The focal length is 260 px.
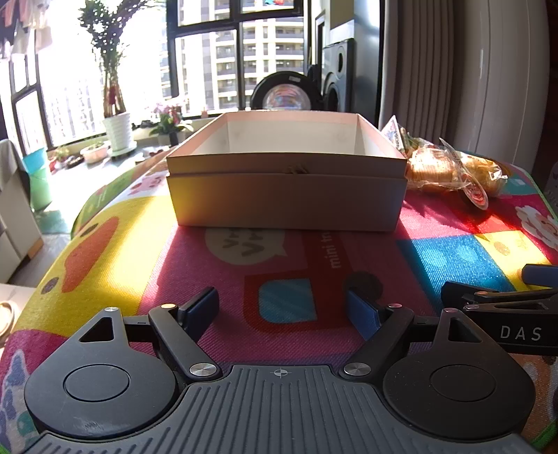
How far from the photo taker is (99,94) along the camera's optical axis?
2.152 m

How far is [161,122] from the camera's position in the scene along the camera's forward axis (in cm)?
202.6

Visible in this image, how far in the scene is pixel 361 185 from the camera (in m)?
0.195

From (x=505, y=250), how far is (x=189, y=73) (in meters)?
2.801

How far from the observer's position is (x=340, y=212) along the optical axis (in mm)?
209

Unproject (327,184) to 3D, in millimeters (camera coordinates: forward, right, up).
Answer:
(196, 36, 35)

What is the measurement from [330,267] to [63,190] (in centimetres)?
246.5

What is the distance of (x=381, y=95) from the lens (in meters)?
0.786

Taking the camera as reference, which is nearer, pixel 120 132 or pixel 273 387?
pixel 273 387

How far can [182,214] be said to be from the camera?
0.727ft

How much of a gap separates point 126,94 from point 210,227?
9.051ft

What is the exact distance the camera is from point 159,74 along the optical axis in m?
2.102

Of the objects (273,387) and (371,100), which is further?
(371,100)

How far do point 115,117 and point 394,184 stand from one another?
100.93 inches

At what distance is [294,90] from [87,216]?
1.514 meters

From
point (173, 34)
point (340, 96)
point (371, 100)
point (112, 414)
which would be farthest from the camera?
point (173, 34)

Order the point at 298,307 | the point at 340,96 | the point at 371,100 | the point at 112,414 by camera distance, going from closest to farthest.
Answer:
the point at 112,414 → the point at 298,307 → the point at 371,100 → the point at 340,96

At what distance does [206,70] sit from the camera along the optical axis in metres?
2.181

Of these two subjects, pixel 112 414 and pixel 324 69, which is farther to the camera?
pixel 324 69

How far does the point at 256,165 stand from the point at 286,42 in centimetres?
259.4

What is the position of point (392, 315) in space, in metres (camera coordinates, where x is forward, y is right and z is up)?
(0.090, 0.042, -0.032)

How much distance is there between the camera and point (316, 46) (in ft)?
6.144

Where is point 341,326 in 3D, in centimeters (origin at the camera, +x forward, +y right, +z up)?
(14.4, 3.6, -5.6)
